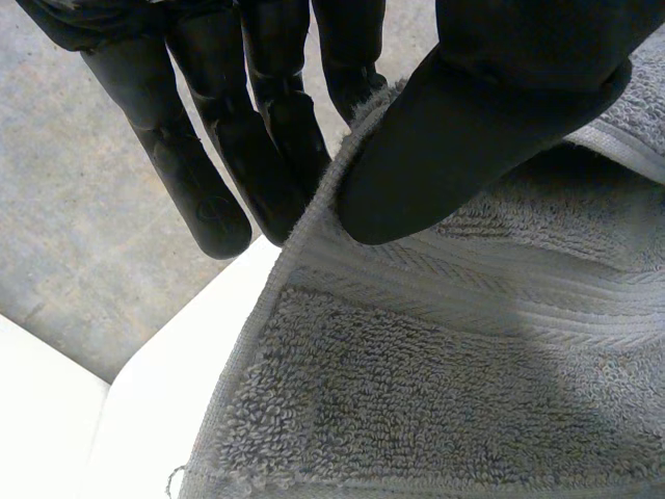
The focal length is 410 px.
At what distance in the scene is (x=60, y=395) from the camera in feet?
1.632

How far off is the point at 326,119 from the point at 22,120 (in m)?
0.384

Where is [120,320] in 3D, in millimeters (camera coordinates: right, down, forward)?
(-305, 97, 579)

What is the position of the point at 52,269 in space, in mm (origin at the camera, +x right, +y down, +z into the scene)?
(-371, 22, 534)

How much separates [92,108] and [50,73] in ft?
0.180

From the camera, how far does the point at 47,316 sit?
1.793 feet

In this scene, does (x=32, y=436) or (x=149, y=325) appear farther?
(x=149, y=325)

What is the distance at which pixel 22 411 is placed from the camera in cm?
44.0

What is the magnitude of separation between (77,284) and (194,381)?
0.774 feet

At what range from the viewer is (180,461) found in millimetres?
388

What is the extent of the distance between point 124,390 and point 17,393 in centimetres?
11.3

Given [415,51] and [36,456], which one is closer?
[36,456]

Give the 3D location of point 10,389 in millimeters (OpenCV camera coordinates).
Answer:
(-357, 151, 448)

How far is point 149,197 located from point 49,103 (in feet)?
0.502

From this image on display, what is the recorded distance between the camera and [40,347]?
53.2cm

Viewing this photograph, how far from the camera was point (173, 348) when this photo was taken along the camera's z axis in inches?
20.88

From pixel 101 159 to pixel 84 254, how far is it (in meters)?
0.128

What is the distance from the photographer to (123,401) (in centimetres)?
50.6

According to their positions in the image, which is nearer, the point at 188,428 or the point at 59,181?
the point at 188,428

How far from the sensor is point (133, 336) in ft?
1.935

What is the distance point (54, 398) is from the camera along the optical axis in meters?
0.487
